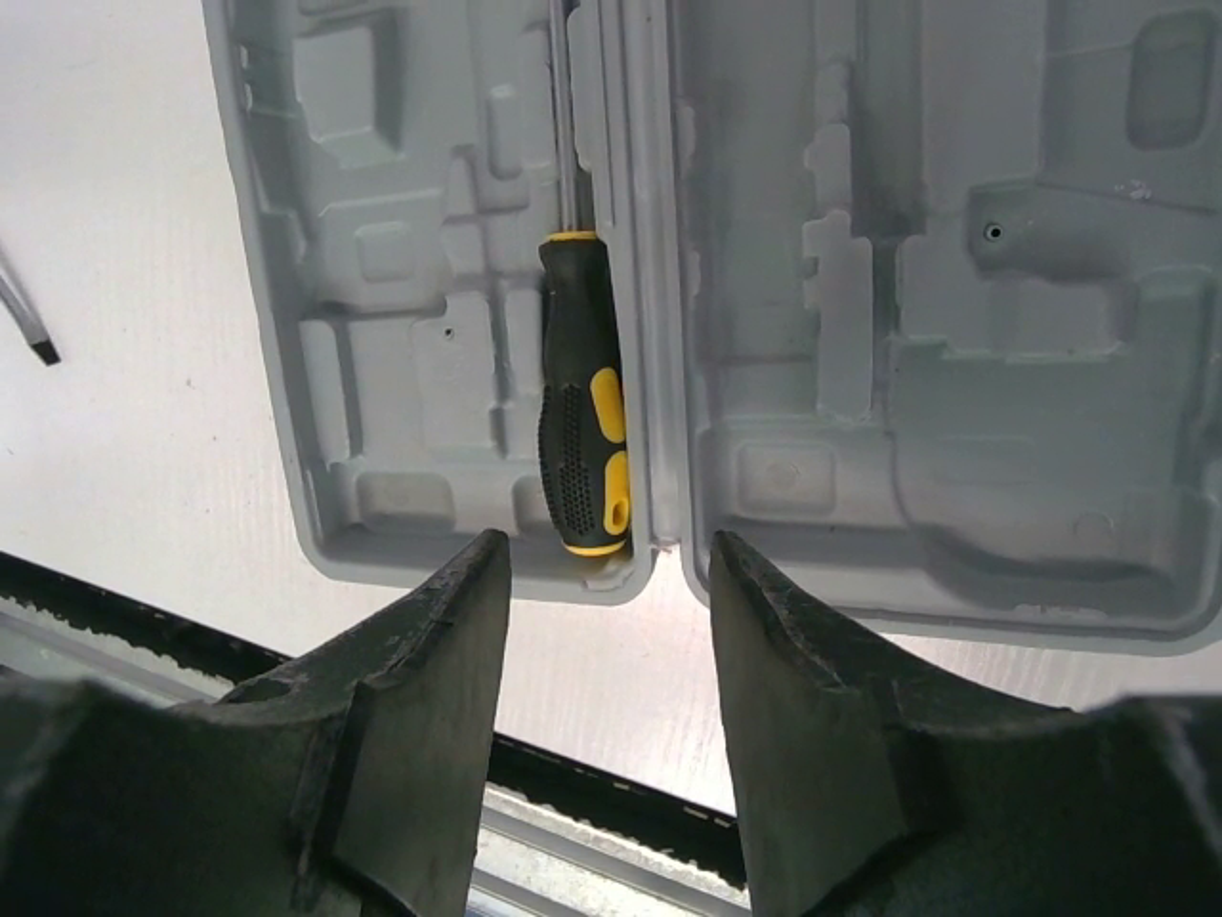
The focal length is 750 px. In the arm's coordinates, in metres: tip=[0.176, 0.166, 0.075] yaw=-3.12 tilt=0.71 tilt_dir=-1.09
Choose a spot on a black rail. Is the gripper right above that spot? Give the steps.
Black rail: pixel (573, 793)
Spot straight below the gripper: (673, 478)
Error right in the image ~ -0.040 m
Error up in the image ~ -0.124 m
Image right, in the arm's axes = (cos(yaw), sin(yaw)) = (cos(-3.12), sin(-3.12)) = (-1.000, -0.022)
Image up, in the arm's axes = (-sin(yaw), cos(yaw)) = (0.022, -1.000)
Move = error right * image right + error up * image up = -0.040 * (-1.000, -0.022) + (-0.124) * (0.022, -1.000) = (0.037, 0.125) m
Goal = tip + move = (0.176, 0.166) + (0.037, 0.125) = (0.213, 0.291) m
Distance to move = sqrt(0.037**2 + 0.125**2) = 0.130 m
Lined up (within 0.02 m)? 0.130 >= 0.02, so no
